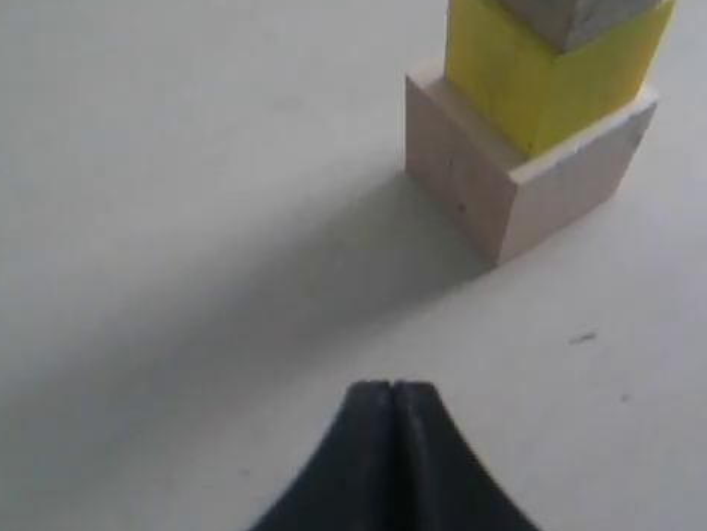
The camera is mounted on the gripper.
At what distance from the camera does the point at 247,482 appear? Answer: 32.4 cm from the camera.
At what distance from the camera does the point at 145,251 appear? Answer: 38.1 cm from the camera.
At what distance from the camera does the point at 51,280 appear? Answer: 37.6 cm from the camera.
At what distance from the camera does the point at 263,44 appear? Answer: 44.6 cm from the camera.
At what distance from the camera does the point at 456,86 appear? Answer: 31.6 cm from the camera.
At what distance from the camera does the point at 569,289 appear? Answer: 35.7 cm from the camera.
